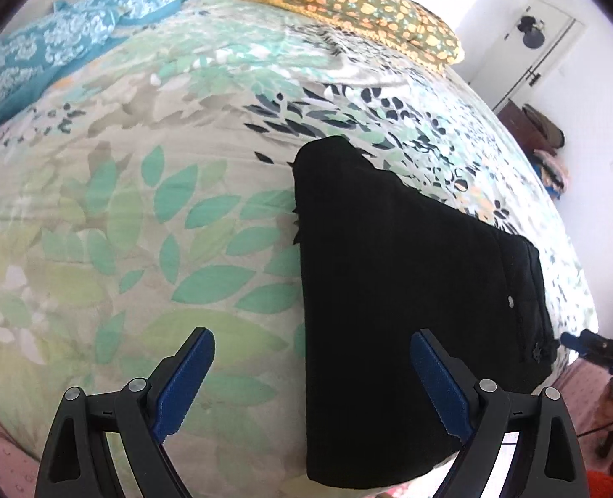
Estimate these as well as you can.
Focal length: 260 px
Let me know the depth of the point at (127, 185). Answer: about 18 cm
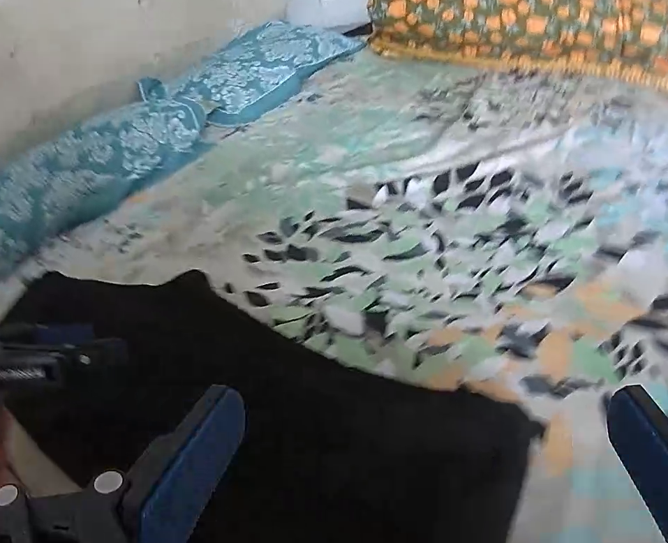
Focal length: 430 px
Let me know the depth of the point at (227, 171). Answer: about 70 cm
